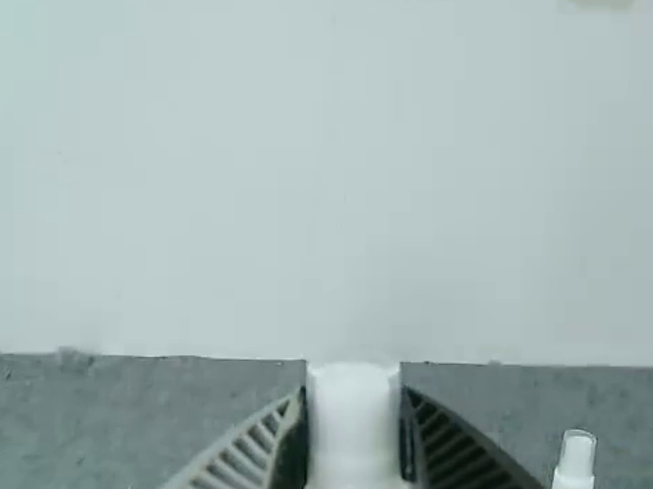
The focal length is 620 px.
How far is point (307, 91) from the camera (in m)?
0.473
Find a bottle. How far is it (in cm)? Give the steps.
Location: (573, 473)
Edge pixels: (553, 481), (593, 483)
Size in pixels = sqrt((593 - 553)**2 + (483 - 481)**2) = 40 px
True size ~ 2.2 cm
Depth = focal length * true size / size in pixels = 620 * 2.2 / 40 = 34.1 cm
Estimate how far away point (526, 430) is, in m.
0.529
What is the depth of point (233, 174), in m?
0.505
